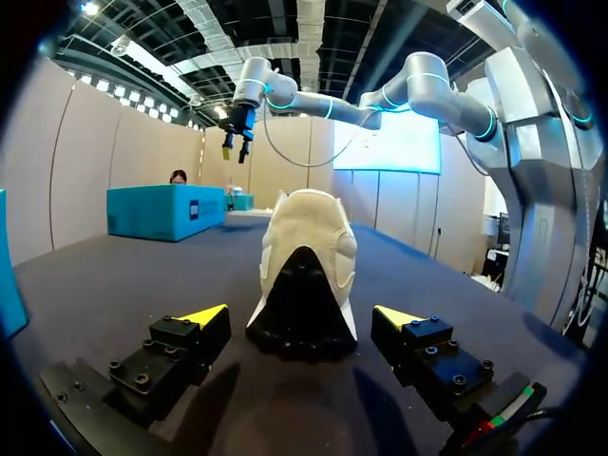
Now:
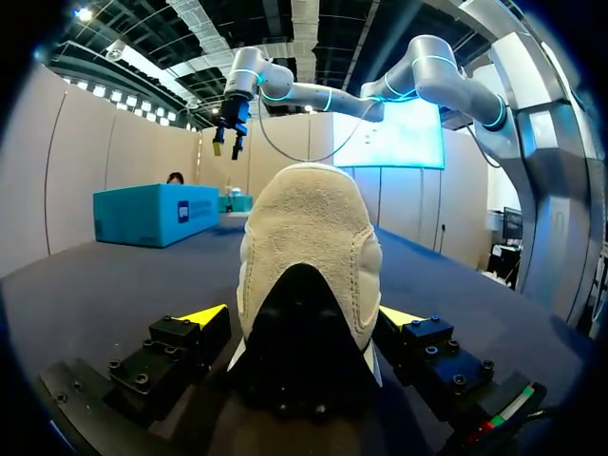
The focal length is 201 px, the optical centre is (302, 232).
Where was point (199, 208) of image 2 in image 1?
[208, 207]
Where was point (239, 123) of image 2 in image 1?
[246, 129]
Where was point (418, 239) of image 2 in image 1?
[413, 243]
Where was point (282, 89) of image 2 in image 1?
[286, 99]
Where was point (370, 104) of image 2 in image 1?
[368, 113]
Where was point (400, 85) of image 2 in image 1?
[396, 97]
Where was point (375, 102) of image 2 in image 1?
[373, 111]
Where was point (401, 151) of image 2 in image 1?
[399, 156]
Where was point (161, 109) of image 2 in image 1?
[163, 105]
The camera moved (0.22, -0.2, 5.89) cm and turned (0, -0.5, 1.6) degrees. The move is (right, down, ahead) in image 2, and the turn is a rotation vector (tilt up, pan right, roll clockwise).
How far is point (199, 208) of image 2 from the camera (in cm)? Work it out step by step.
Match in image 1: (208, 207)
Lens distortion: too large to triangulate
Depth ≈ 54.8 cm
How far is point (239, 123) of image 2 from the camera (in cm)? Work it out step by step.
Match in image 1: (246, 129)
Lens distortion: too large to triangulate
Depth ≈ 50.6 cm
